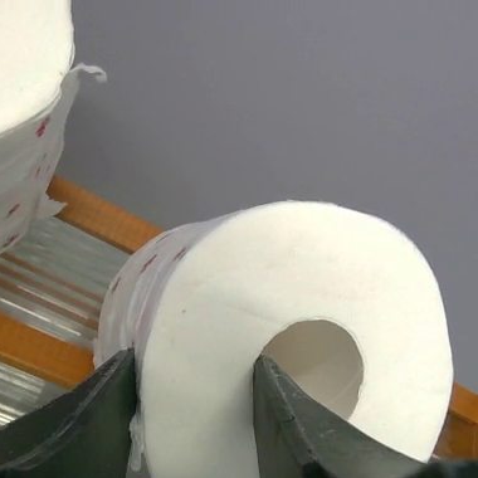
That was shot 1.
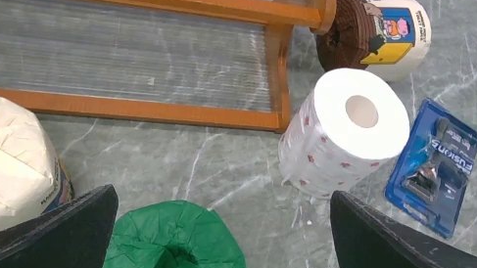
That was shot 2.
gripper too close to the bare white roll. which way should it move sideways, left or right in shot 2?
left
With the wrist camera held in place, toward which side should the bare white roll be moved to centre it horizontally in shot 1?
left
